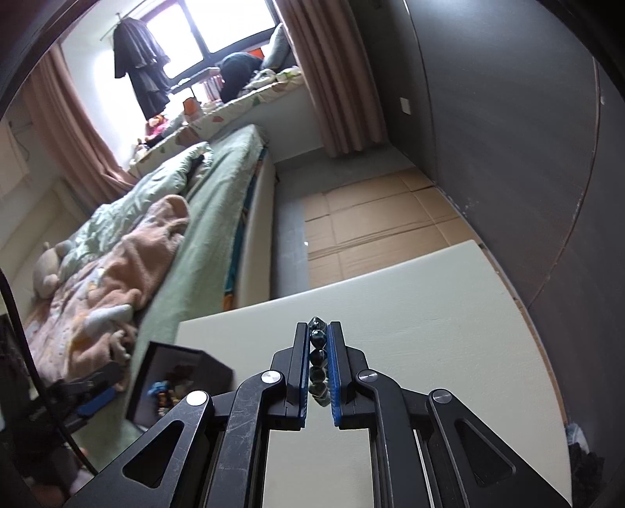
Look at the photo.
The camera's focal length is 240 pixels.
Need to know how much deeper the surface at (142, 289) is than the surface at (154, 400).
(A) 19.1cm (B) 10.3cm
Answer: A
